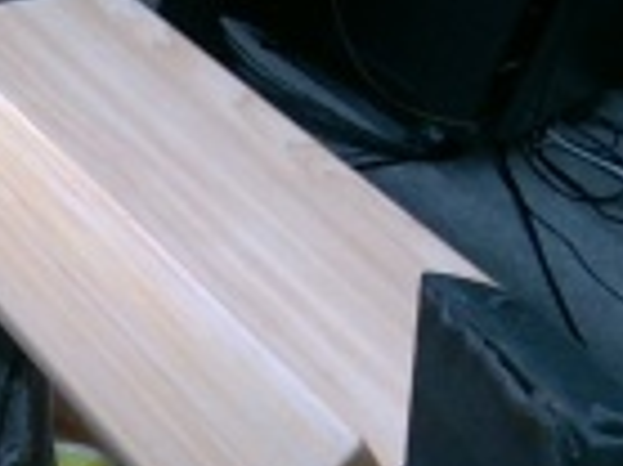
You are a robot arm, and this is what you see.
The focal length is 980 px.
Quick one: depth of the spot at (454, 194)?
Close to 177.2 cm.
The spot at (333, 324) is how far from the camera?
The depth is 46.0 cm.
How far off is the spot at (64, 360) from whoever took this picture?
It's roughly 7.8 cm from the lens.
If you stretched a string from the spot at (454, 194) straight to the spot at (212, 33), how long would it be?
Somewhere around 50.6 cm.
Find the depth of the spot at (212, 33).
I'd estimate 168.2 cm.
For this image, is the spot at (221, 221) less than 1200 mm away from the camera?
Yes.
